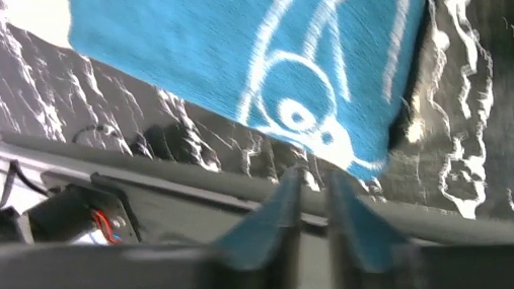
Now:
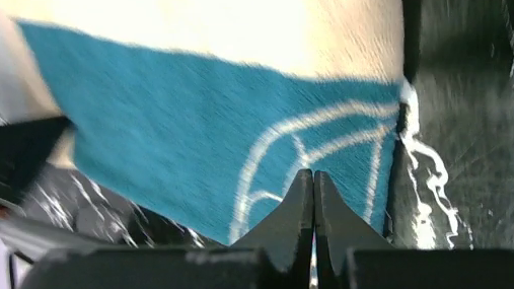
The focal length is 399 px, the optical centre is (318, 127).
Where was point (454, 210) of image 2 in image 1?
[475, 36]
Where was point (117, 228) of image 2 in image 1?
[111, 131]
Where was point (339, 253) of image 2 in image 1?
on the gripper
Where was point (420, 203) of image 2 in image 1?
[437, 33]
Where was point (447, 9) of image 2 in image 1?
out of view
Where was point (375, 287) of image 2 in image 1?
on the gripper
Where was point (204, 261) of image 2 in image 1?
on the gripper
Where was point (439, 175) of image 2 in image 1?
out of view
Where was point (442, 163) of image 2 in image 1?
out of view
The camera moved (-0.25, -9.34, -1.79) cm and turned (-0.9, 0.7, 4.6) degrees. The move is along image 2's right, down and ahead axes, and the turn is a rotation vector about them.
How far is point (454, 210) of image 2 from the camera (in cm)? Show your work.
Match in image 1: (475, 36)
Lens distortion: small
Corrected for the turn = (475, 36) rotated by (0.9, -0.7, -4.6) degrees = (462, 18)
Shift in y = 18 - 210 = -192 px
Pixels from centre = 18 - 127 = -109 px
Depth = (focal length * move down - pixels from centre * move ahead) / shift = (399 * (-9.34) - (-109) * (-1.79)) / (-192) = (-3726.66 - 195.11) / (-192) = -3921.77 / (-192) = 20.4 cm
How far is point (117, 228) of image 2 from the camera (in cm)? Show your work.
Match in image 1: (111, 131)
Lens distortion: small
Corrected for the turn = (111, 131) rotated by (0.9, -0.7, -4.6) degrees = (106, 142)
Shift in y = 142 - 228 = -86 px
Pixels from centre = 142 - 127 = 15 px
Depth = (focal length * move down - pixels from centre * move ahead) / shift = (399 * (-9.34) - 15 * (-1.79)) / (-86) = (-3726.66 - (-26.85)) / (-86) = -3699.81 / (-86) = 43.0 cm
